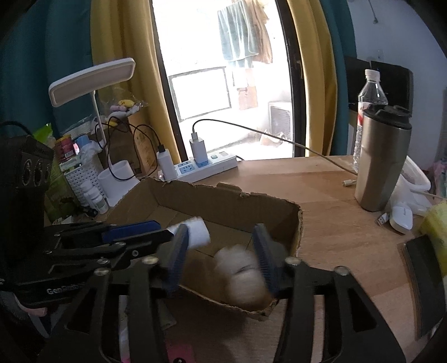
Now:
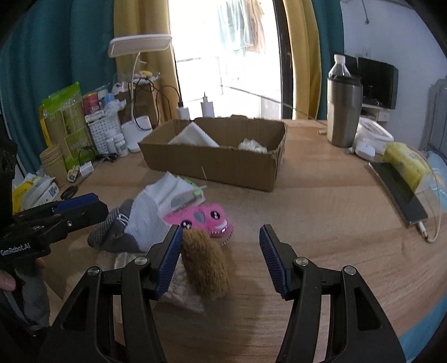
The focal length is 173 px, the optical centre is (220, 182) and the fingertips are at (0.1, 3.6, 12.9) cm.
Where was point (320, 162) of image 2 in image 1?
[345, 252]
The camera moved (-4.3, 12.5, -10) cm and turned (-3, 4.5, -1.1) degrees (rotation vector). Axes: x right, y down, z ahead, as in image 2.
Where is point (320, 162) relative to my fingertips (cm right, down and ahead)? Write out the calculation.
Same point in image 1: (345, 252)
Lens distortion: too large to triangulate
Depth by eye: about 29.0 cm
Right of the camera: about 19.1 cm
Down from the camera: about -3.8 cm
Offset = (right, down, depth) - fingertips = (19.1, -3.8, 29.0) - (0.1, 3.6, 12.9) = (19.0, -7.4, 16.1) cm
Is that point where the fingertips would close? no
